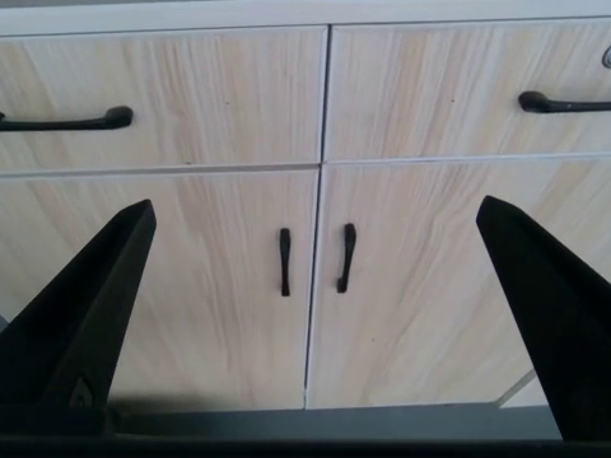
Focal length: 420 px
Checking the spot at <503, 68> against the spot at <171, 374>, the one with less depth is the spot at <503, 68>.
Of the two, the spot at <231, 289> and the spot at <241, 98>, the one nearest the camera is the spot at <241, 98>.
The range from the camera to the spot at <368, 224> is 52.0 centimeters.
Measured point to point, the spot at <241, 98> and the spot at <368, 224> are 23.7 centimeters apart.
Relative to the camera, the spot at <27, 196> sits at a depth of 42.9 centimeters.
